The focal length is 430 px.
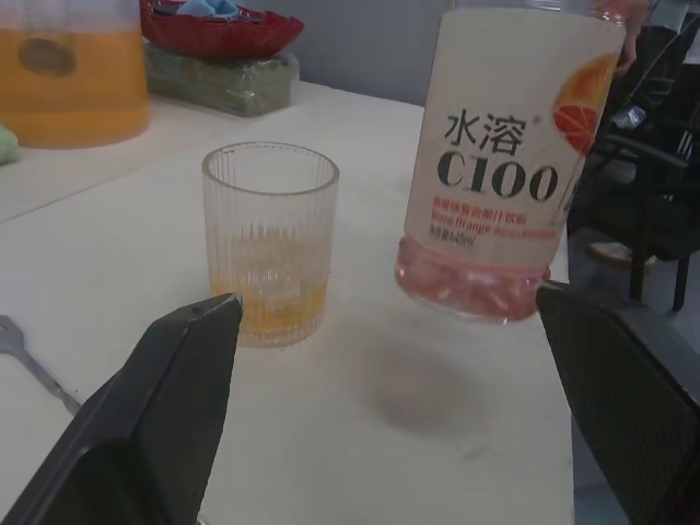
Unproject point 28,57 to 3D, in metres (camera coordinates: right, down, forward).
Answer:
(-0.266, -0.171, 0.353)

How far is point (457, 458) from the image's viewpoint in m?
0.193

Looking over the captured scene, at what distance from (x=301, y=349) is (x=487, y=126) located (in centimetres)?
15.4

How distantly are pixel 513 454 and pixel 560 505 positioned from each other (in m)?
0.027

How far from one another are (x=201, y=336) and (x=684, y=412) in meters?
0.075

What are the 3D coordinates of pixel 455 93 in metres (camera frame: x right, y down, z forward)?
(0.036, -0.058, 0.147)

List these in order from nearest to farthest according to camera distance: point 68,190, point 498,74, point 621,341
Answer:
point 621,341 < point 498,74 < point 68,190

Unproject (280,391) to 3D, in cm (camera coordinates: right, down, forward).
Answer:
(-3.5, 6.4, 21.5)

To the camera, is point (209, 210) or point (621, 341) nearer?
point (621, 341)

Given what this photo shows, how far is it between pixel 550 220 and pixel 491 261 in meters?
0.026

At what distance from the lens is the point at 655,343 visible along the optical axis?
0.066 meters

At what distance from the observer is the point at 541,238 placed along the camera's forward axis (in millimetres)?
159

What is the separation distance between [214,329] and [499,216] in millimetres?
112

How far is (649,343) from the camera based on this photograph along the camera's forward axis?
66 millimetres

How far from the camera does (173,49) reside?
1.709ft

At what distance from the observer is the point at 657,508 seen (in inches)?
2.46

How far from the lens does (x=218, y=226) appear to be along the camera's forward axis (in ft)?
0.670

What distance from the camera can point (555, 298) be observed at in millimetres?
92

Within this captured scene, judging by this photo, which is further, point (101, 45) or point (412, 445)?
point (101, 45)

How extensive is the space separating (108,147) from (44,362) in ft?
0.997

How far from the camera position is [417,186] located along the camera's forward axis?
171 mm

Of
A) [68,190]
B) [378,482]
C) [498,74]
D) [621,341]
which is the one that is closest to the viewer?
[621,341]
